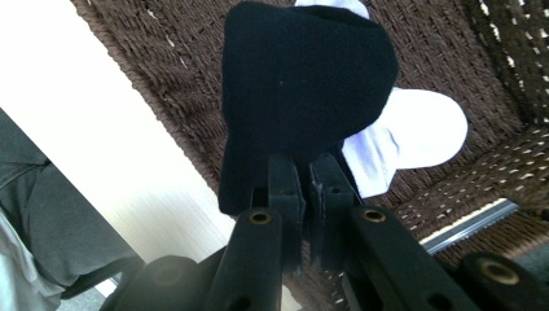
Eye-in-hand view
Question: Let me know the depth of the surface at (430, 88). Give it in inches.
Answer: 11 inches from the camera.

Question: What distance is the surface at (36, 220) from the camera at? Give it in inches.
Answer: About 17 inches from the camera.

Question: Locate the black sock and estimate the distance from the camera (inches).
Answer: (304, 91), 4 inches

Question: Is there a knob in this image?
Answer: no

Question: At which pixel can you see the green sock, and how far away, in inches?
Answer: I can't answer that: there isn't a green sock in the photo.

